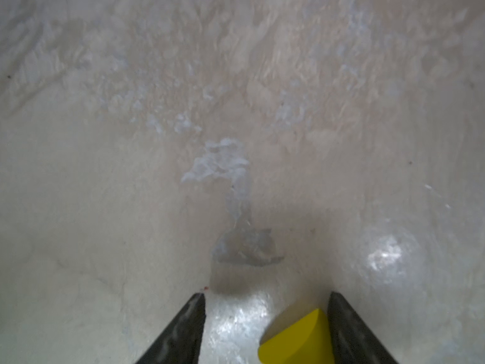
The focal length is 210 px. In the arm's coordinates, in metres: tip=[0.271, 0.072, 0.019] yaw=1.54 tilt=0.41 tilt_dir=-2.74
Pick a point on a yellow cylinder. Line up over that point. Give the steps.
Yellow cylinder: pixel (298, 341)
Where the gripper would land: (267, 298)
Offset right in the picture ≈ 0.015 m
Offset up in the picture ≈ -0.010 m
Picture right, in the arm's axes = (cos(yaw), sin(yaw)) = (cos(1.54), sin(1.54)) = (0.031, 1.000)
Picture up, in the arm's axes = (-sin(yaw), cos(yaw)) = (-1.000, 0.031)
Move = offset right * picture right + offset up * picture up = 0.015 * (0.031, 1.000) + (-0.010) * (-1.000, 0.031) = (0.010, 0.015) m
New position = tip + move = (0.271, 0.072) + (0.010, 0.015) = (0.281, 0.087) m
Distance to move = sqrt(0.010^2 + 0.015^2) = 0.018 m
Lined up already (within 0.02 m)? 0.018 < 0.02, so yes
